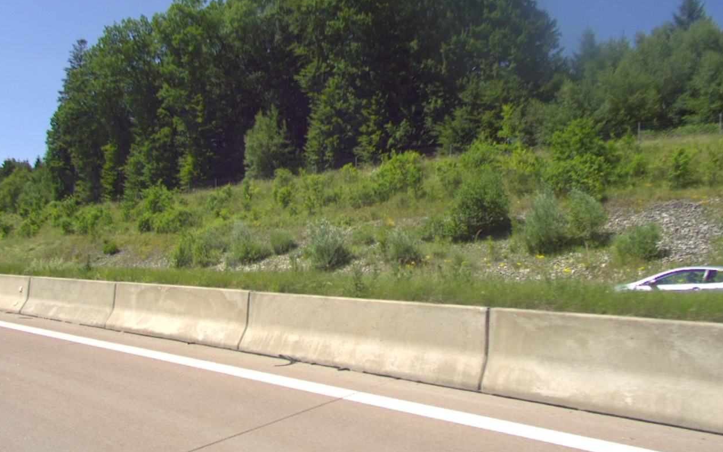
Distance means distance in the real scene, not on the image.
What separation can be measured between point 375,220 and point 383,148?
22.2 metres

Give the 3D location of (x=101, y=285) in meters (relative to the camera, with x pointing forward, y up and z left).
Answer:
(10.15, -1.07, 4.87)

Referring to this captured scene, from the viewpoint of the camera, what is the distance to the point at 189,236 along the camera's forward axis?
147 feet

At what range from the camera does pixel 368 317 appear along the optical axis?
6.77 meters

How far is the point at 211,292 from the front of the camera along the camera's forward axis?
8.36 metres

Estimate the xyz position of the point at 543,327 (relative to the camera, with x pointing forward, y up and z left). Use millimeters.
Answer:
(5693, -949, -1715)

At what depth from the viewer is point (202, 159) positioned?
243 ft

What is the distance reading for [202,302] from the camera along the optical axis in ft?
27.8

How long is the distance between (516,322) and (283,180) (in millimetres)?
52126

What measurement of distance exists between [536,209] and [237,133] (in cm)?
5411

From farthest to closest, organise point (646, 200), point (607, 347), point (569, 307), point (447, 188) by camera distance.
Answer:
point (447, 188), point (646, 200), point (569, 307), point (607, 347)

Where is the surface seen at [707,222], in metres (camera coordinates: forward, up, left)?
(30.41, 0.16, -16.83)

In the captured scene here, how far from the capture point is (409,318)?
6.45m

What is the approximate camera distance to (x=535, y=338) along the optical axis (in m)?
5.67

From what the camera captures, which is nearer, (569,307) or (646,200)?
(569,307)

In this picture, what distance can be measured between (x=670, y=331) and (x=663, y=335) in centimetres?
6

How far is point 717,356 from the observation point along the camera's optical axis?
4.93 m

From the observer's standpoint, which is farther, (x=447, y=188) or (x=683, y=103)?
(x=683, y=103)

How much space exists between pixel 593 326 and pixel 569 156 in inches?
1410

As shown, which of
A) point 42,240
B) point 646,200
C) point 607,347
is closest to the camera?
point 607,347

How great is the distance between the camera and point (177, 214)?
53195mm

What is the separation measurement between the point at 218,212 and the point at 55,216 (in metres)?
35.1
